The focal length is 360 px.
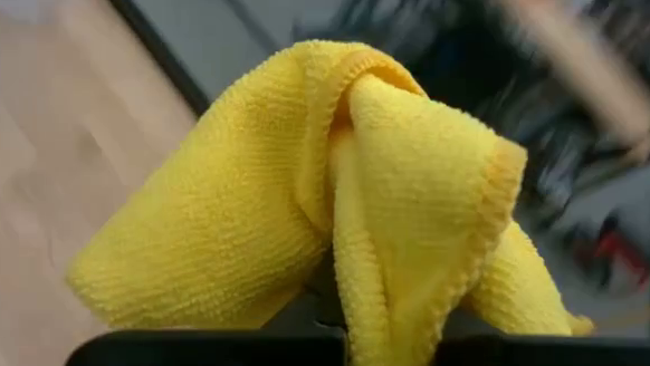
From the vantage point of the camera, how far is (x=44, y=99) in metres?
0.356

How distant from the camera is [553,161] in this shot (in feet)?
7.682

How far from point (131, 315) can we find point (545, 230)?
2633 mm

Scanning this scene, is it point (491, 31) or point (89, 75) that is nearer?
point (89, 75)

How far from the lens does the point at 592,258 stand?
234.0 cm

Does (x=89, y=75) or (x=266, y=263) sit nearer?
(x=266, y=263)

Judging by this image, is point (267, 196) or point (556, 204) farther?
point (556, 204)

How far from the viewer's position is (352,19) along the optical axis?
2250 mm

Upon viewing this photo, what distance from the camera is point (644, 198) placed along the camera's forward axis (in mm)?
2344

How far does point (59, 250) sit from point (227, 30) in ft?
5.241

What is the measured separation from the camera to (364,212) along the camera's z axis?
7.9 cm

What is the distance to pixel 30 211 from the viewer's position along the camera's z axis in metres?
0.306

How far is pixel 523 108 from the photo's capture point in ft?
6.396

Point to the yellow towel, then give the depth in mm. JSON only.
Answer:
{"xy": [344, 289], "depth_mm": 72}

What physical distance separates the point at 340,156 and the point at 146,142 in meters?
0.360

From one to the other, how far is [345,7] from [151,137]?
205.5 centimetres

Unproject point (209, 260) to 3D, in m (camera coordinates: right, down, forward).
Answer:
(-0.027, 0.018, 0.084)

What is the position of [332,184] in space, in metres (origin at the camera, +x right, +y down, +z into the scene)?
(0.002, 0.000, 0.090)
